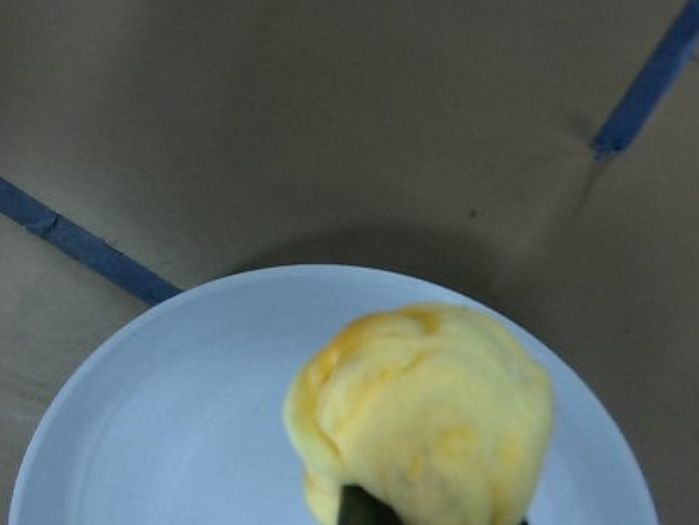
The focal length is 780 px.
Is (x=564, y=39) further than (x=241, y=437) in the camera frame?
No

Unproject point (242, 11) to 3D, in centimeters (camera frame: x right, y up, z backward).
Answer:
(-3.3, 7.8, -24.3)

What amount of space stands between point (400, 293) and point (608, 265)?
2.64 inches

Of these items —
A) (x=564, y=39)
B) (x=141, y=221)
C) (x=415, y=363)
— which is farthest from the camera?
(x=141, y=221)

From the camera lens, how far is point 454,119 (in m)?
0.241

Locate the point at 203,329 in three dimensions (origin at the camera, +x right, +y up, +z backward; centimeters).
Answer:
(-4.5, -2.1, -24.4)

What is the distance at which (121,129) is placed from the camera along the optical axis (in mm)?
253

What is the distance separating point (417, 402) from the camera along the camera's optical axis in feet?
0.442

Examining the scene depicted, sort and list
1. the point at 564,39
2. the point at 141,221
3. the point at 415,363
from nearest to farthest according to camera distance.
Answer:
the point at 415,363 → the point at 564,39 → the point at 141,221

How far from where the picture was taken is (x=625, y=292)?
9.53 inches

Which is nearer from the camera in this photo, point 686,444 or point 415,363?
point 415,363

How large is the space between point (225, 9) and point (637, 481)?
0.188 meters

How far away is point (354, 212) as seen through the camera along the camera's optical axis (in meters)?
0.249

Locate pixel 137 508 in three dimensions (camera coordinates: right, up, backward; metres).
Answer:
(-0.071, -0.082, -0.266)

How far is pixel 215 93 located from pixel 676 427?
180mm

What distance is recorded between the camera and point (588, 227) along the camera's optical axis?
0.790 ft

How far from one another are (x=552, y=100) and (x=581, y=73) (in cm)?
1.2

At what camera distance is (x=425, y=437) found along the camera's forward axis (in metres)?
0.131

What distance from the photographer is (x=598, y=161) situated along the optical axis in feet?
0.780

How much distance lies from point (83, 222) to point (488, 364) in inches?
6.49

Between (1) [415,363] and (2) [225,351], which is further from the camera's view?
(2) [225,351]

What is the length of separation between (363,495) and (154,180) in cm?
14.1

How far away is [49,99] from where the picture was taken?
25.4 cm
